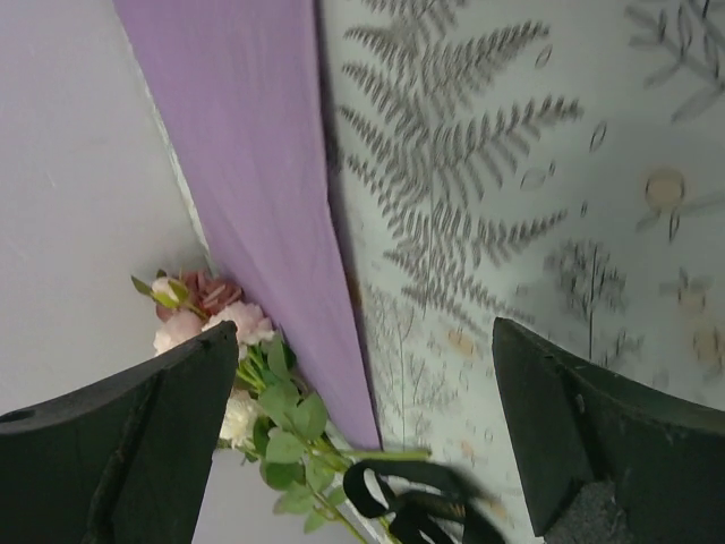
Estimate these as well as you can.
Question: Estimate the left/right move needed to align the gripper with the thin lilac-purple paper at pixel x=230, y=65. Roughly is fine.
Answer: left: 7 centimeters

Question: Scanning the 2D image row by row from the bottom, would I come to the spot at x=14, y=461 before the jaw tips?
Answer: yes

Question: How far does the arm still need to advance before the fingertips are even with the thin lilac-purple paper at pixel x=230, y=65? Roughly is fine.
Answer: 15 centimeters

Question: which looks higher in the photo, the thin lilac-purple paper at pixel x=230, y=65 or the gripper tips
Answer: the thin lilac-purple paper at pixel x=230, y=65

